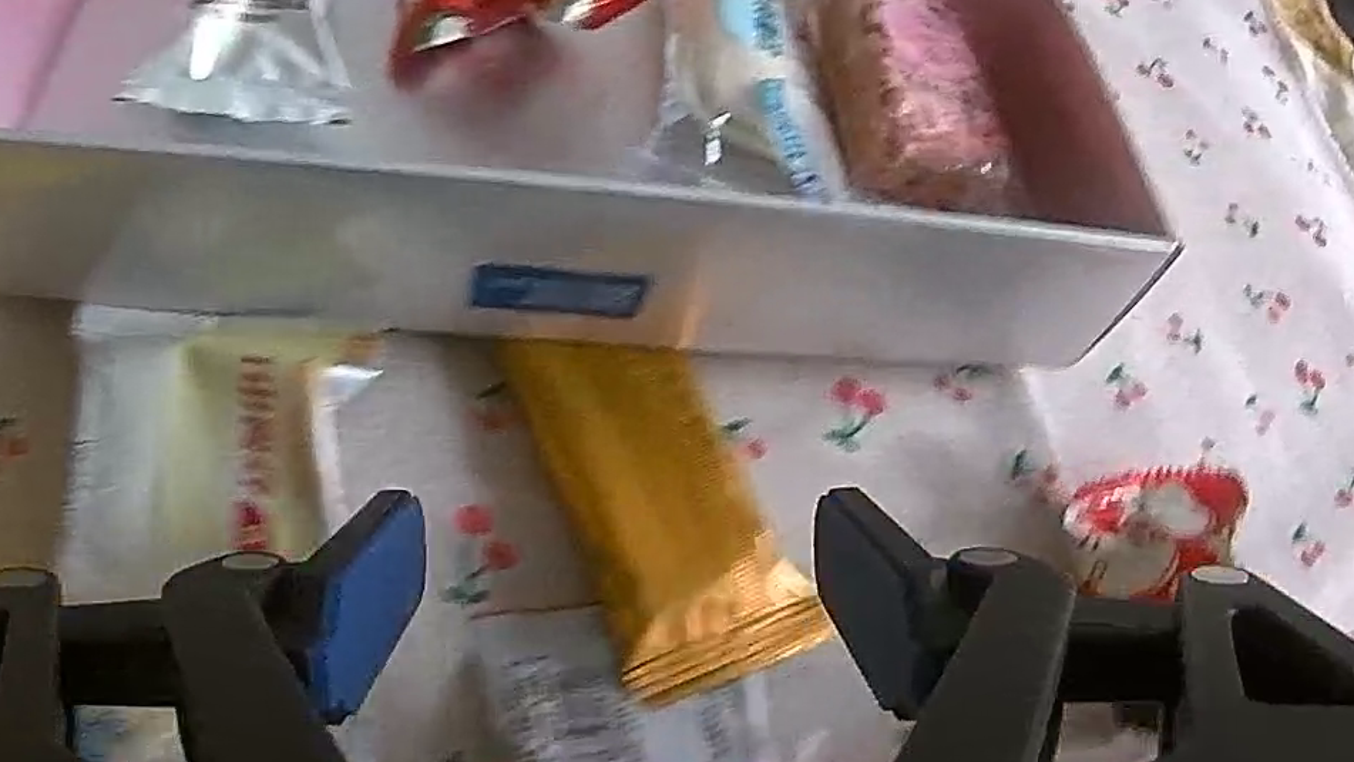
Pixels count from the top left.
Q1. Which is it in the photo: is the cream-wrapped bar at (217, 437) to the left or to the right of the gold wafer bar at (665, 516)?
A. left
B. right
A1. A

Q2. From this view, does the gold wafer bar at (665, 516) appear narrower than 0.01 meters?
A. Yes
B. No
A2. B

